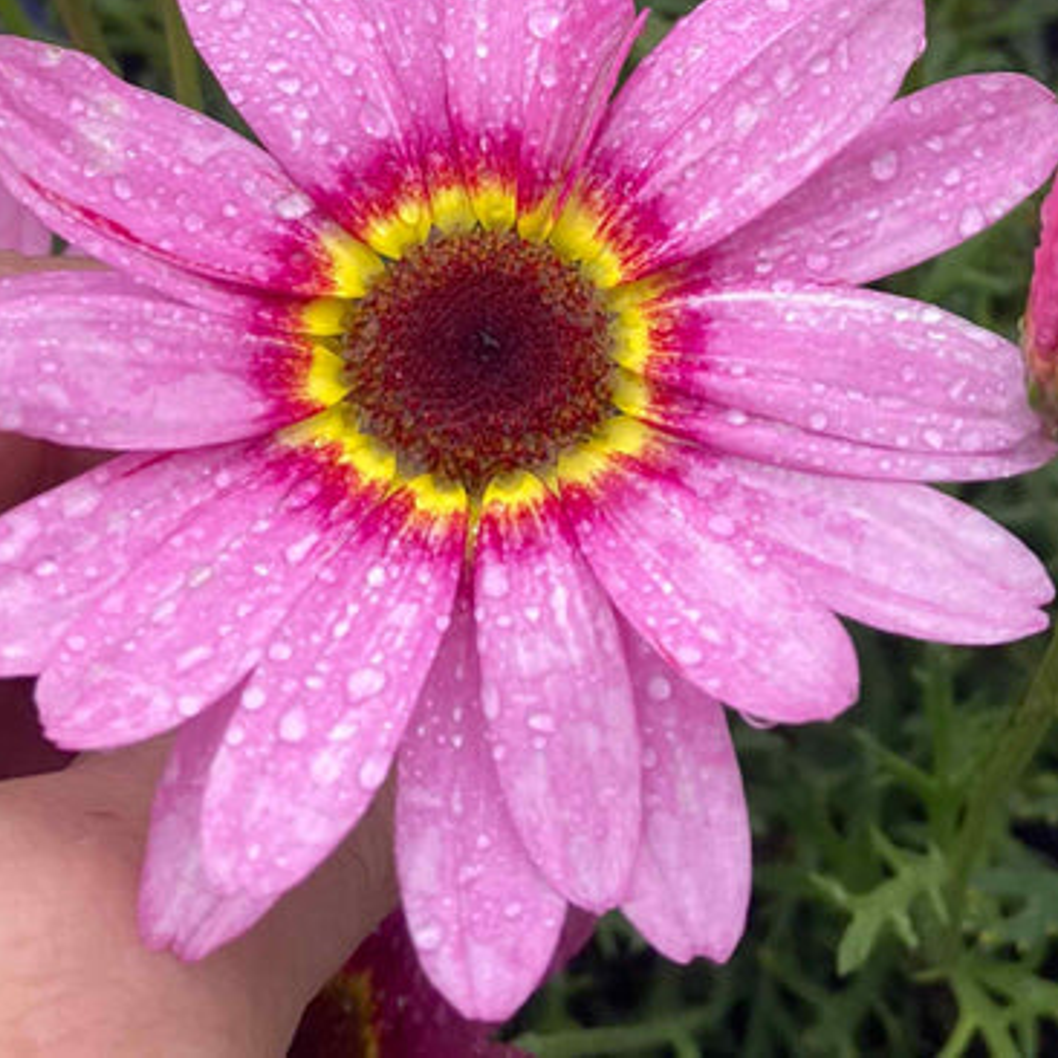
The pink petal at (x=88, y=365) appears at a camera distance of 6.2 inches.
The spot at (x=912, y=192) appears at a camera distance of 6.4 inches.
The flower center disc appears at a camera distance of 7.1 inches.
